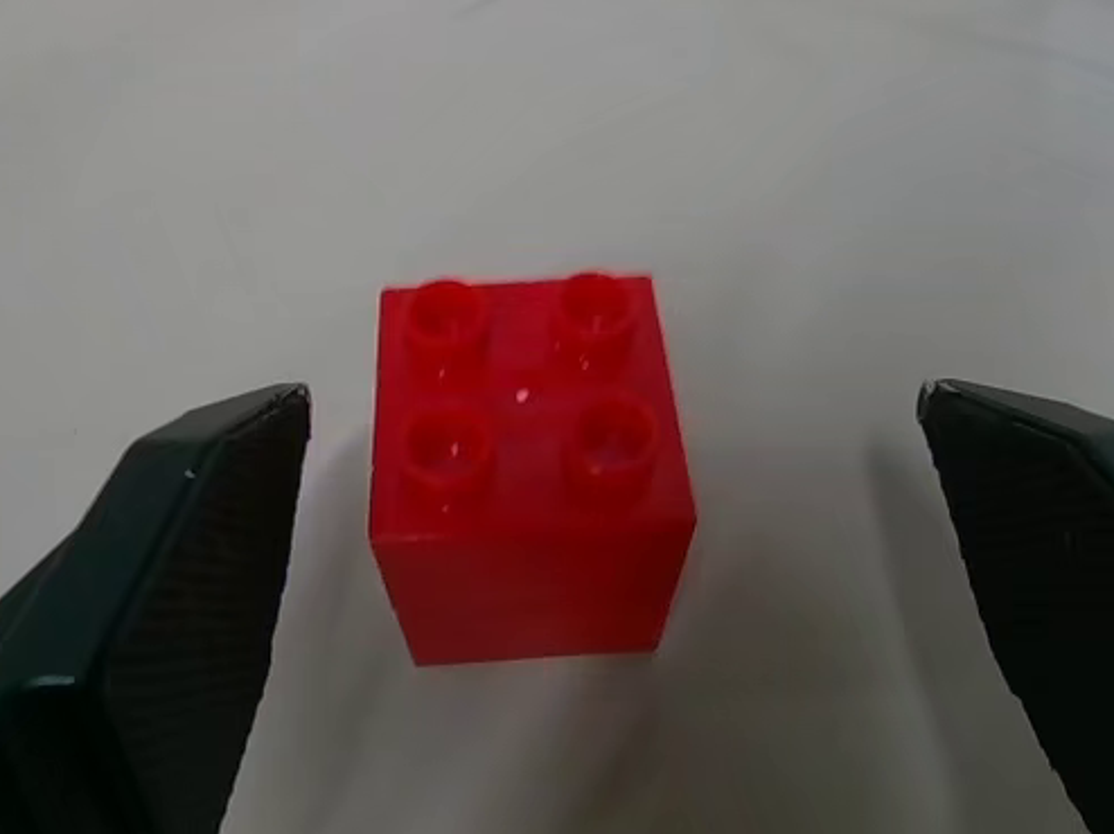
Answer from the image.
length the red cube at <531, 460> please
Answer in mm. Around 42 millimeters long.
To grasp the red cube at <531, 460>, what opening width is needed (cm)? I'd put it at 3.0 centimeters.
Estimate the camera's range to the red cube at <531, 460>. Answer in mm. Around 84 millimeters.
